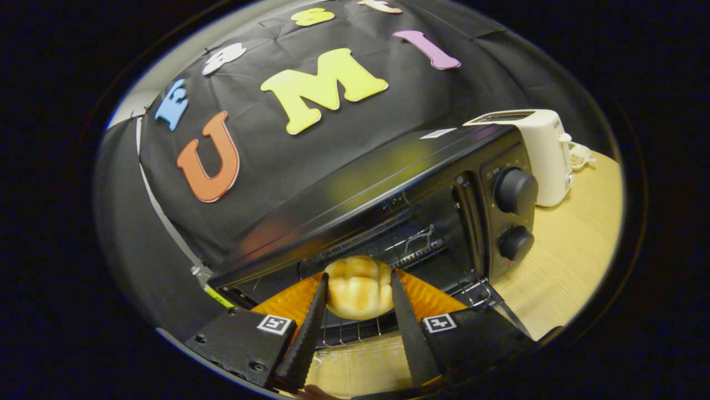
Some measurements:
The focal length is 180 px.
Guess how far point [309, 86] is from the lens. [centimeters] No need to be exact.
44 cm.

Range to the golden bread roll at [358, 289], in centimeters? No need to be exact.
12 cm.

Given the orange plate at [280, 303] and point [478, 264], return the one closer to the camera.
The orange plate at [280, 303].

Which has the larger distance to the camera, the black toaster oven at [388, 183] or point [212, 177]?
Point [212, 177].

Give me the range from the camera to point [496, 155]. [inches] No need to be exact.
3 in.

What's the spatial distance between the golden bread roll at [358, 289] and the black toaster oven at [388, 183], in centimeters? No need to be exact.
9 cm.

